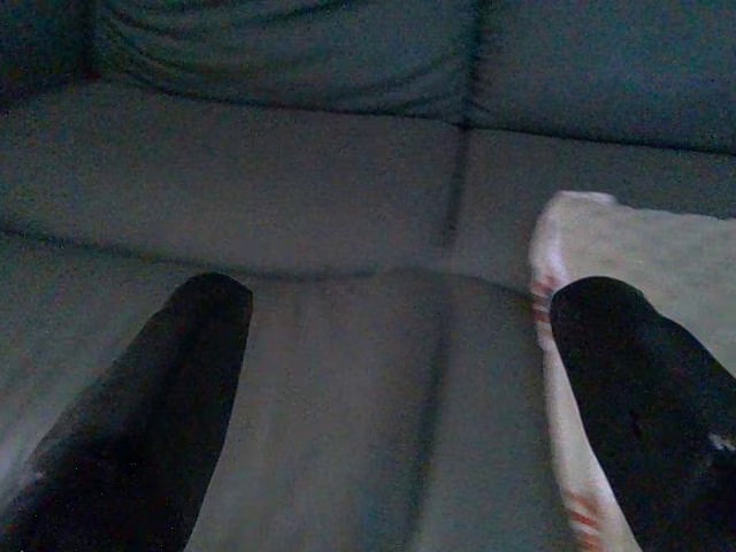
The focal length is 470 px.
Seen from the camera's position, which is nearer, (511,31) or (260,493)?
(260,493)

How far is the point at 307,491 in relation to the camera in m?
0.23

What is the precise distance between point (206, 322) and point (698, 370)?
0.250 feet

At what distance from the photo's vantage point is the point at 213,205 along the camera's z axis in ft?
1.32

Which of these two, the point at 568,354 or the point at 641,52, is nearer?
the point at 568,354

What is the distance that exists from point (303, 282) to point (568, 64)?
40.0 centimetres

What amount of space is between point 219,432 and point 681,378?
0.239 ft

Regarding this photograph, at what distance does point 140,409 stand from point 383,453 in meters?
0.20

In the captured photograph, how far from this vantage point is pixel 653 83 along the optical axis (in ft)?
1.65

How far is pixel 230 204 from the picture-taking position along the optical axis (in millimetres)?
404

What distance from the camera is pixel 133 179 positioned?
421 millimetres

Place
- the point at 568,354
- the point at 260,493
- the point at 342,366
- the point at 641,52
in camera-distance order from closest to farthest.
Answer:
1. the point at 568,354
2. the point at 260,493
3. the point at 342,366
4. the point at 641,52

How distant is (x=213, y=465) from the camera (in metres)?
0.08

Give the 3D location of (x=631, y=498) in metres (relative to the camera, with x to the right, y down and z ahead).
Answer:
(0.040, 0.034, 0.072)

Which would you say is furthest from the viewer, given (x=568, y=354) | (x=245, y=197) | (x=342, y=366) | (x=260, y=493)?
(x=245, y=197)

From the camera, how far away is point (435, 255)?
1.213 ft

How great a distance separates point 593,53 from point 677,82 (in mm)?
92

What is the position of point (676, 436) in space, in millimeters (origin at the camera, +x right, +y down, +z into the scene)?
(40, 21, 63)

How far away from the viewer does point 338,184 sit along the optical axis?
42.9 centimetres

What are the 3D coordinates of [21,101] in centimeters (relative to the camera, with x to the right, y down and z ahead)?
(-38.3, -19.1, 50.8)

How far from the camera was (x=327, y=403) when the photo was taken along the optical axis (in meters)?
0.27

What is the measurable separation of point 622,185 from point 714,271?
0.565ft
